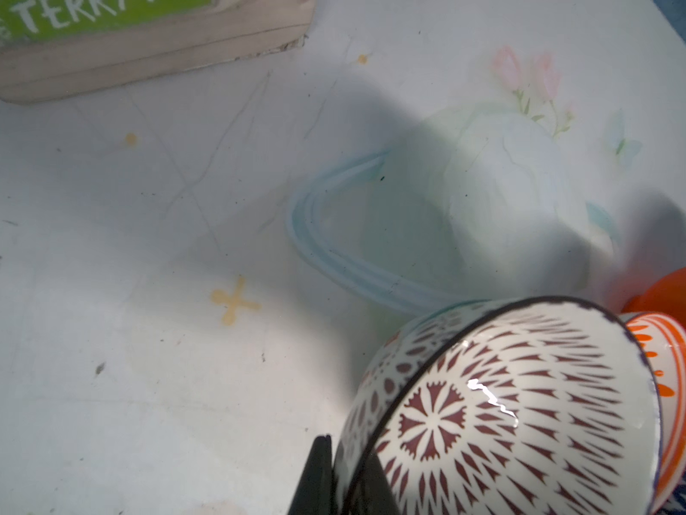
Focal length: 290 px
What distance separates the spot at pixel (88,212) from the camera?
12.8 cm.
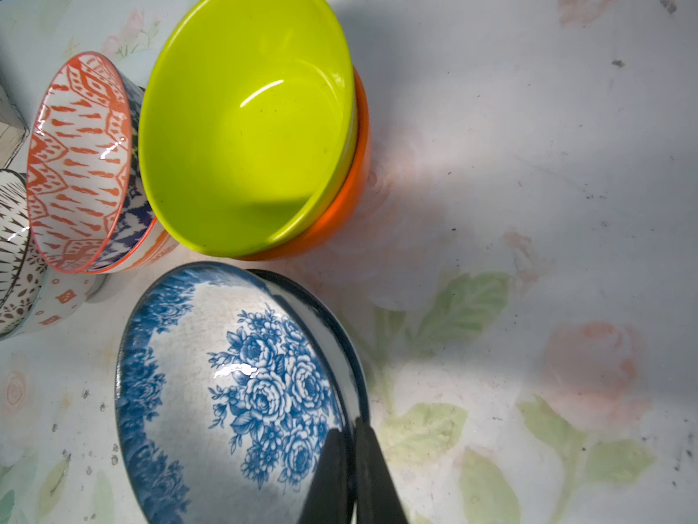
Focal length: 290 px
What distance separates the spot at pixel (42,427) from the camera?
25.7 cm.
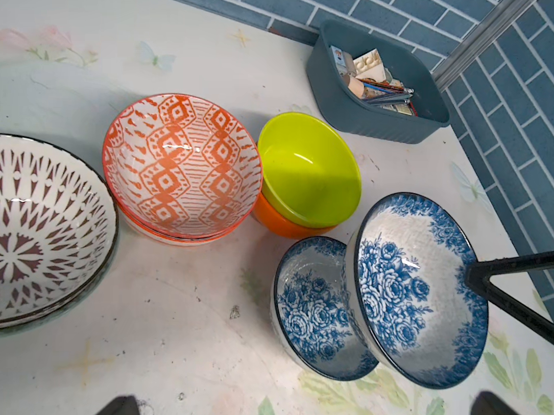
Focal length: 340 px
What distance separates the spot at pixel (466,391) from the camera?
38.4 cm.
